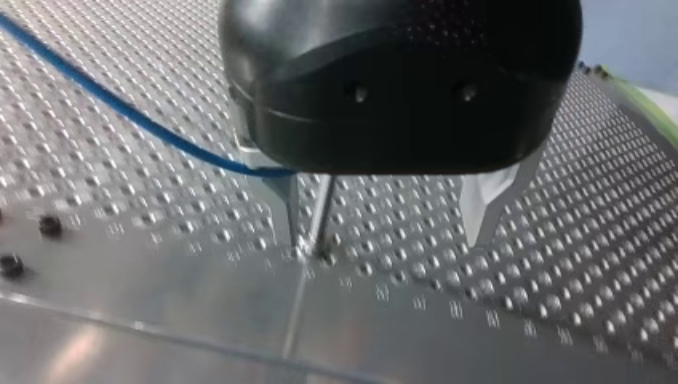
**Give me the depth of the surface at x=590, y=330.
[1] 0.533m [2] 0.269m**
2

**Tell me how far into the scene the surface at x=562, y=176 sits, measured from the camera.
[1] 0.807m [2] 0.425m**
2

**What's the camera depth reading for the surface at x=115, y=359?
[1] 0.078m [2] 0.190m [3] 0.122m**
2

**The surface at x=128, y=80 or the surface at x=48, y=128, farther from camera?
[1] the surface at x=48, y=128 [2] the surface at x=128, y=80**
2

